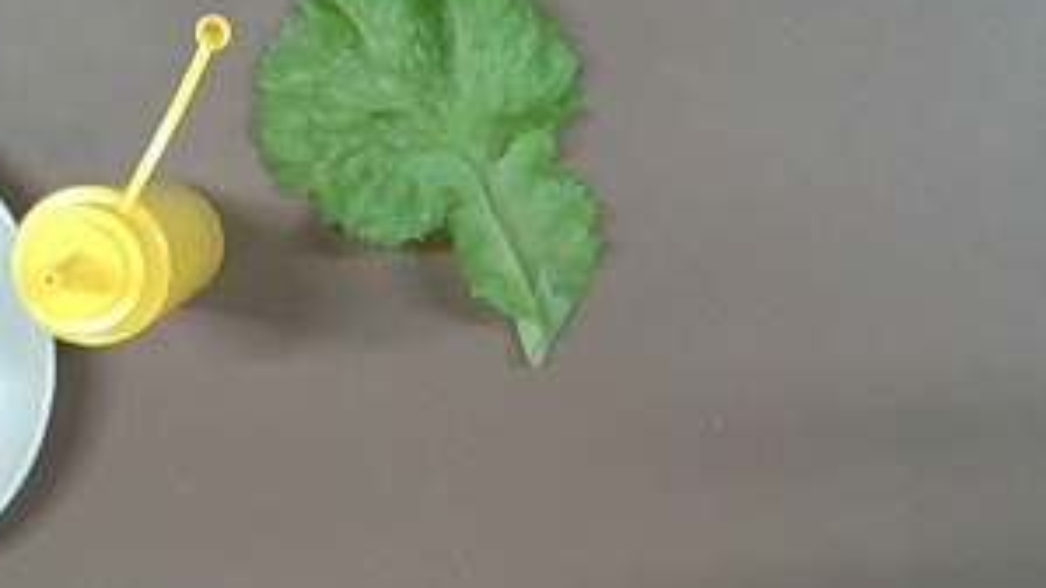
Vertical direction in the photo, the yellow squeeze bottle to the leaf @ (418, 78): up.
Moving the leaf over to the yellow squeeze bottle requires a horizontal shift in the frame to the left.
